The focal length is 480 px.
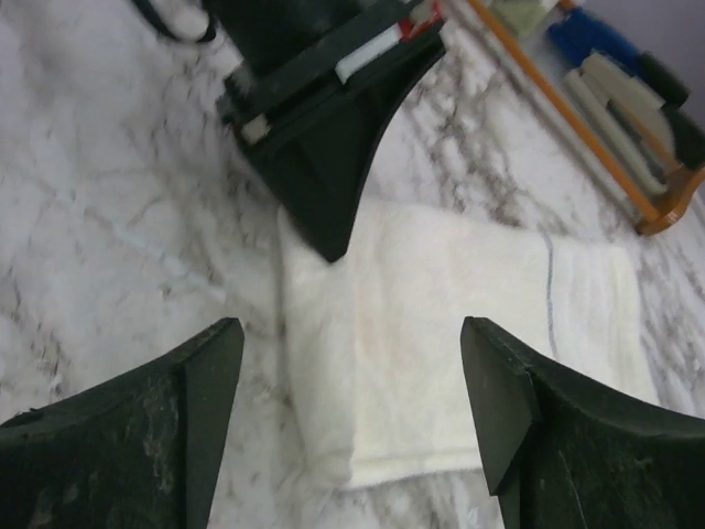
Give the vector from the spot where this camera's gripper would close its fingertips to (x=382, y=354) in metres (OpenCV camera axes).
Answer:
(0.016, 0.028, 0.105)

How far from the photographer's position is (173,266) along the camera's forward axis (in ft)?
0.77

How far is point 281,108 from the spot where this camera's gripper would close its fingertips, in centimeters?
9.8

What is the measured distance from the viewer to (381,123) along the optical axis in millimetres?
216

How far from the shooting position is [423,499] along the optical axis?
0.792 ft

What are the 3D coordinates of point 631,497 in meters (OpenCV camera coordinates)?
(0.034, 0.028, 0.056)

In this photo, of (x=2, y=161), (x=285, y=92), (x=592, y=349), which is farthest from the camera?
(x=592, y=349)

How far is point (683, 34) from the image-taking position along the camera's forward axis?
55.1cm

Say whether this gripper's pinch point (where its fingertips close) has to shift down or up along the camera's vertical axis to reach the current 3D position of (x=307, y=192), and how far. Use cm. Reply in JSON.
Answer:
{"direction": "up", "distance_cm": 5.3}

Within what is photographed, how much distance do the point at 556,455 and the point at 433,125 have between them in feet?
1.06

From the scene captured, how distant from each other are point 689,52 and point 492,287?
0.47 metres

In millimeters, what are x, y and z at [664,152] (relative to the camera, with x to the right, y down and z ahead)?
(296, -106, 435)

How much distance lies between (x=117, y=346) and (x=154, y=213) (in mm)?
69

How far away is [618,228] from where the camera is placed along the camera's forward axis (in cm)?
42.8

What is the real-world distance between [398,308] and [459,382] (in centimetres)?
5.5

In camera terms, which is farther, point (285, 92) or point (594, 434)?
point (285, 92)

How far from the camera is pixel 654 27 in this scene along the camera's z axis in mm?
572

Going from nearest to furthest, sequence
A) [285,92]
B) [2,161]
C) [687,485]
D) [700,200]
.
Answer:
[687,485]
[285,92]
[2,161]
[700,200]

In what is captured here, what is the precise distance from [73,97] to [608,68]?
0.44 meters

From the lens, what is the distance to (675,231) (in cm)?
47.5

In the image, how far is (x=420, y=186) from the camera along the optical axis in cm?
33.3

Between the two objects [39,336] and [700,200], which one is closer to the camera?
[39,336]

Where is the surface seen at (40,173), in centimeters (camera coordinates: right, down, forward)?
(-14.4, -4.2, 22.6)

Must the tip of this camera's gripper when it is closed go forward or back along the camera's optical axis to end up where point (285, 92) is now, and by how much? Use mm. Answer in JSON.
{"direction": "forward", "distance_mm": 34}

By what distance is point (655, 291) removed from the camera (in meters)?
0.41

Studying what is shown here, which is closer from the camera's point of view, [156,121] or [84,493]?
[84,493]
